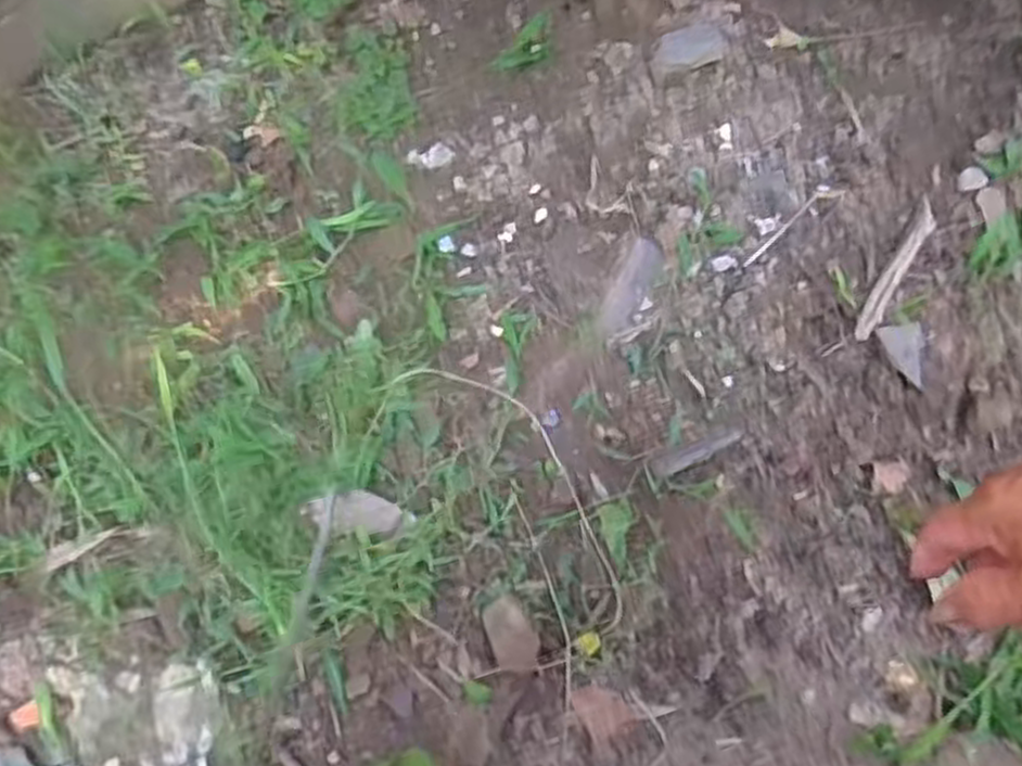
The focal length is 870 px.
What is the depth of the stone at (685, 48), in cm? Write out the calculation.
Opposite edges: (651, 62), (726, 37)
True span: about 6.9 cm
Span in pixels = sqrt((726 - 651)^2 + (62 - 37)^2) = 79 px
Distance from the camera = focal length * true span / span in pixels = 870 * 6.9 / 79 = 76.0 cm
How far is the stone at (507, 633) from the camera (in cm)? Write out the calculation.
Opposite edges: (499, 596), (525, 673)
True span: about 5.9 cm
Span in pixels = sqrt((525 - 499)^2 + (673 - 596)^2) = 81 px
Distance from the camera = focal length * true span / span in pixels = 870 * 5.9 / 81 = 63.4 cm
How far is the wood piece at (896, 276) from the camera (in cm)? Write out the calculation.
Opposite edges: (930, 205), (857, 340)
True span: about 12.5 cm
Span in pixels = sqrt((930 - 857)^2 + (340 - 205)^2) = 153 px
Distance from the camera = focal length * true span / span in pixels = 870 * 12.5 / 153 = 71.1 cm
